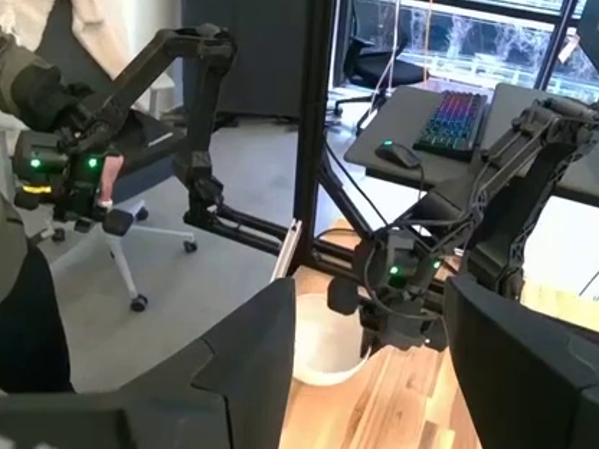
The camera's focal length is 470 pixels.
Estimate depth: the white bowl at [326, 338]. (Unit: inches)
32.0 in

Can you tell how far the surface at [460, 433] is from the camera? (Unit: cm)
68.4 cm

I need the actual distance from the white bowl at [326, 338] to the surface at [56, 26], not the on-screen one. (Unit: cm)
165.3 cm

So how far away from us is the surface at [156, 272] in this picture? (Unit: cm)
219.8 cm

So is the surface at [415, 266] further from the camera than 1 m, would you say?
No

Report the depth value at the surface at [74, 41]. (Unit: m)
1.860 m

